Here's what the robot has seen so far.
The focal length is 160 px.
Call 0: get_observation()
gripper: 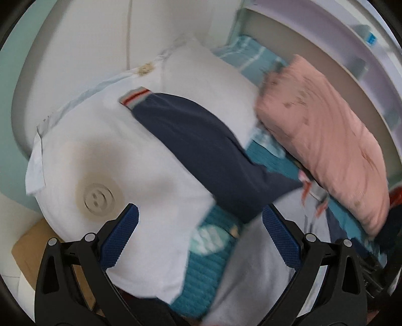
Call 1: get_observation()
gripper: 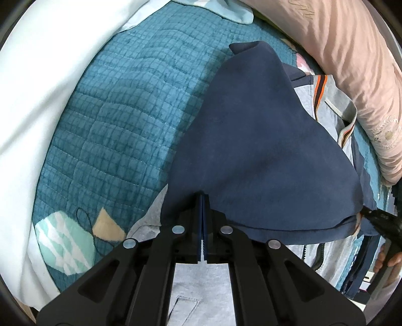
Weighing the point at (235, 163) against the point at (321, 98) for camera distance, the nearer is the point at (235, 163).
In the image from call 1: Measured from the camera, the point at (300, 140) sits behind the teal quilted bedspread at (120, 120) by 0.033 meters.
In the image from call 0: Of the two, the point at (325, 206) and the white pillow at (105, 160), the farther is the point at (325, 206).
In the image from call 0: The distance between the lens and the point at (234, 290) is 0.248 meters.
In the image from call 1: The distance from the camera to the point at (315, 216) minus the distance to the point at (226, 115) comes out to 0.022 meters.
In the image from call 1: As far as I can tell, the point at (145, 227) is 0.127 meters from the camera.
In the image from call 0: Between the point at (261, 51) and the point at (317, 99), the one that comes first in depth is the point at (317, 99).
